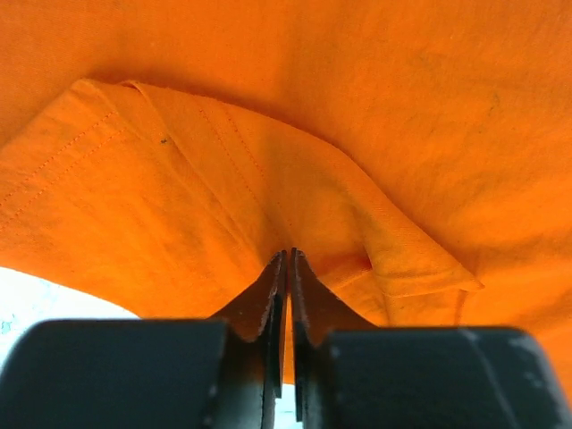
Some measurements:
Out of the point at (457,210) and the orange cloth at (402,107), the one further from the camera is the point at (457,210).
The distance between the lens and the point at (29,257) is 15 cm.
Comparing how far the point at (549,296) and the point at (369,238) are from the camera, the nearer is the point at (369,238).
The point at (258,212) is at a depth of 14 cm.
